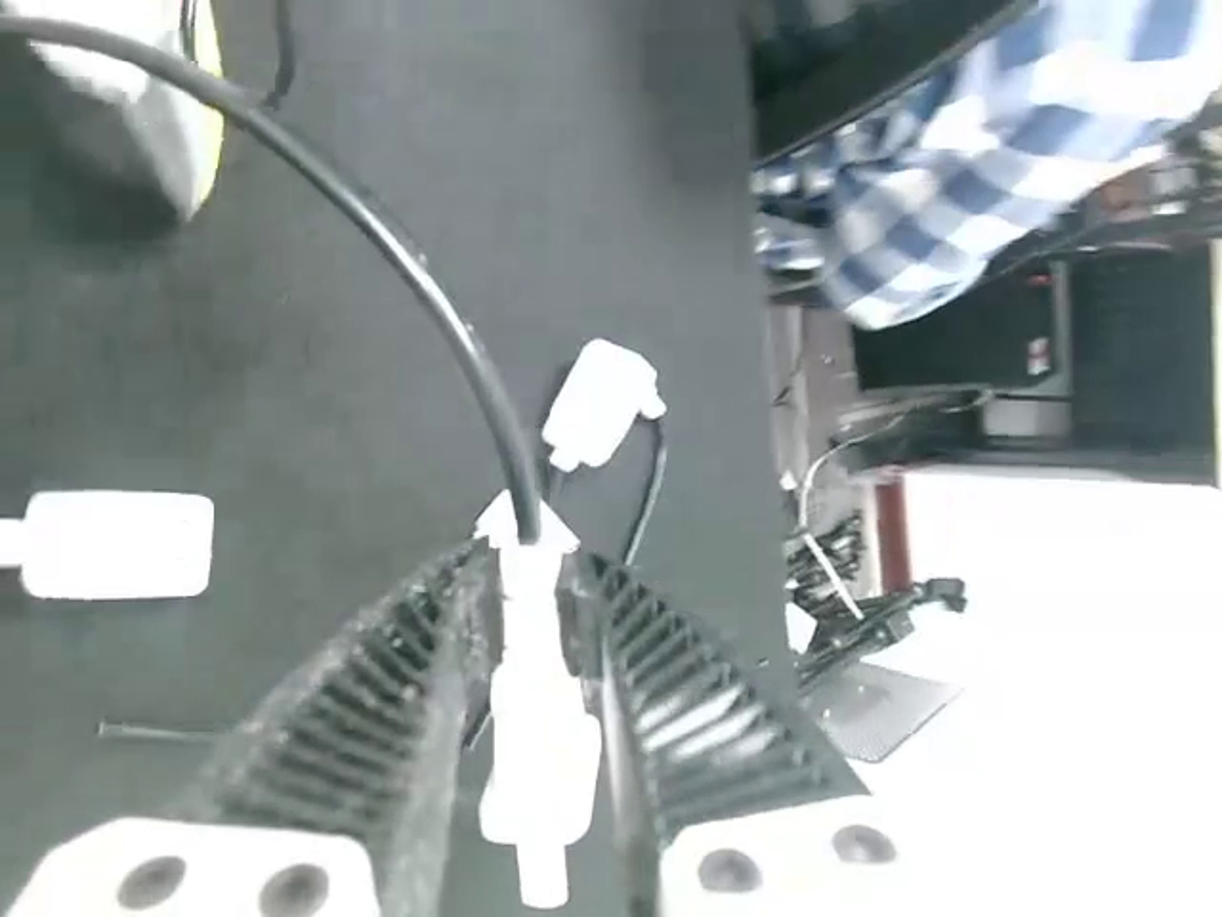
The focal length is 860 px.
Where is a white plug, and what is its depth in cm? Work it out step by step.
Location: (83, 543)
Endpoints: (106, 491), (106, 598)
Size in pixels = 598 - 491 = 107 px
Physical size: about 3.3 cm
Depth = focal length * physical size / size in pixels = 860 * 3.3 / 107 = 26.5 cm
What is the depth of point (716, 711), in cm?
9.7
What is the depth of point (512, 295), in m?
0.38
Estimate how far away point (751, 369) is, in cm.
48.1
